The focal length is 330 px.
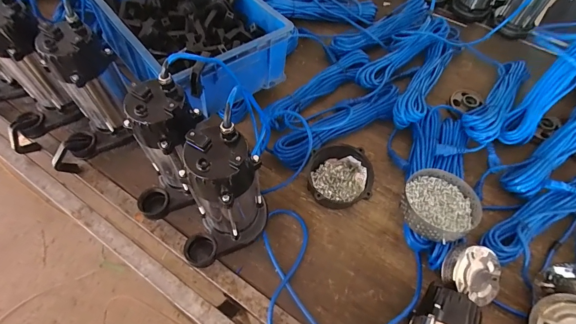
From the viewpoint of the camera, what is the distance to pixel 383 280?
0.607 meters

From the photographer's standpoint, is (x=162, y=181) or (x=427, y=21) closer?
(x=162, y=181)

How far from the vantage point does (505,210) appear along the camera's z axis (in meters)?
0.682

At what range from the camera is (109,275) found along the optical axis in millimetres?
1365

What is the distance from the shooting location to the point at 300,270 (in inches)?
23.84

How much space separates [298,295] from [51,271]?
1294mm

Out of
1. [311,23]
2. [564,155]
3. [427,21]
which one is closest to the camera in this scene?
[564,155]

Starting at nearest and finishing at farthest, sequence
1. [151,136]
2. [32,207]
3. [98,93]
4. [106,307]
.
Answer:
[151,136]
[98,93]
[106,307]
[32,207]

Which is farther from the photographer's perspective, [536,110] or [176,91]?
[536,110]

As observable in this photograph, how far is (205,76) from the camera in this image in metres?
0.618

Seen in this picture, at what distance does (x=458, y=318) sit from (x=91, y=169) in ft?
2.452

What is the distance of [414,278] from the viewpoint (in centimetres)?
60.1

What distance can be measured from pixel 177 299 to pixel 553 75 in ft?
3.029

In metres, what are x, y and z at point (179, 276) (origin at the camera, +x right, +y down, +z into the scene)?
(-0.428, 0.452, 1.291)

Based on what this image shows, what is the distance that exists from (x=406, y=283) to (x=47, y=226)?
1.571 metres

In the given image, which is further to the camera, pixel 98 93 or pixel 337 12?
pixel 337 12

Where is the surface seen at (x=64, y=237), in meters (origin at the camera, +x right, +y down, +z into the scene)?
(-0.989, 0.331, 1.440)

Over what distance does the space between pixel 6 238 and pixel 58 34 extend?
140.1 centimetres

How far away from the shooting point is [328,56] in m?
0.890

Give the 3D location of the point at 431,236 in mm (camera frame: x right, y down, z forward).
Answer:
(249, 129, 568)

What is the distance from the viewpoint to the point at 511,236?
2.023 ft

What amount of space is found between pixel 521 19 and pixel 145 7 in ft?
3.379

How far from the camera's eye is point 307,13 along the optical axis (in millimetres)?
975
